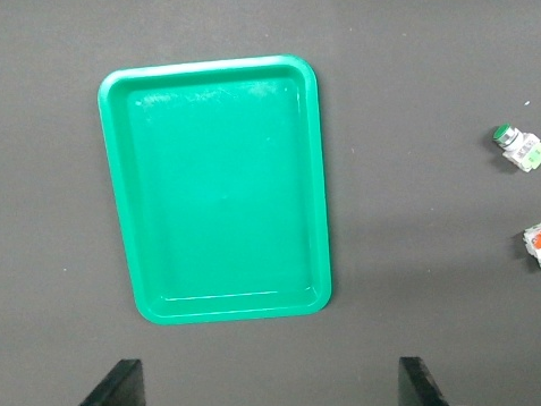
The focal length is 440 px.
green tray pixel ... [218, 188]
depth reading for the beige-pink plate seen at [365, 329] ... Not in the image.
